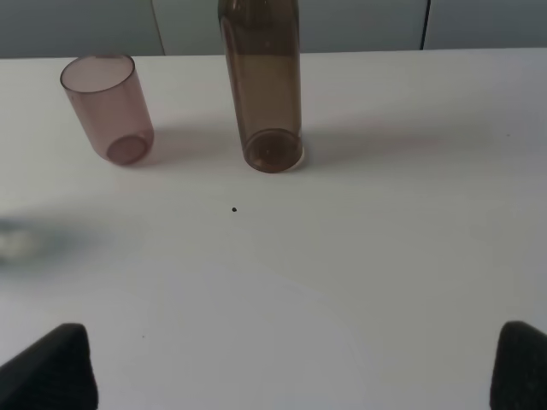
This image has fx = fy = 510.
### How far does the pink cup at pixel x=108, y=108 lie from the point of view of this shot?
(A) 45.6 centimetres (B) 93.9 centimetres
A

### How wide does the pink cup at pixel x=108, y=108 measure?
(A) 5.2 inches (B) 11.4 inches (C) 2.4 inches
C

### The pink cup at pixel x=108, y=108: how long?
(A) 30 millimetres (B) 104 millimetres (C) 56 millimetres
B

